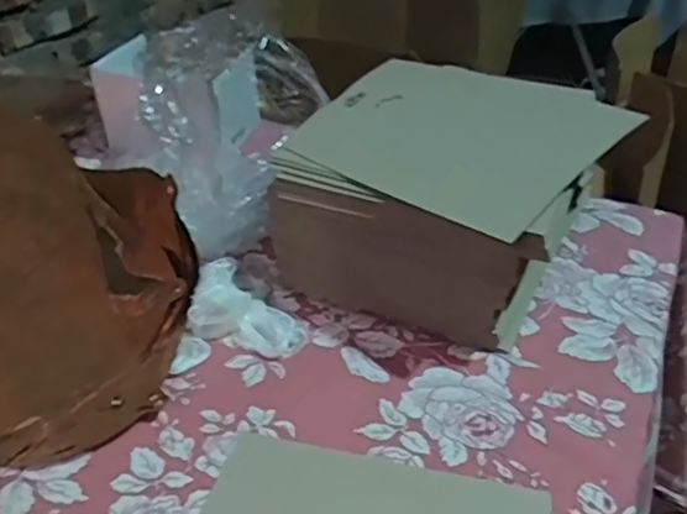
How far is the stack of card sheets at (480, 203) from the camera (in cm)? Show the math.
Endpoints: (278, 147), (567, 231)
Actual span ~ 21.0 cm
Span in the image = sqrt((567 - 278)**2 + (231 - 147)**2) = 301 px
Focal length ~ 690 px
Distance from the camera = focal length * actual span / span in the image = 690 * 21.0 / 301 = 48.1 cm
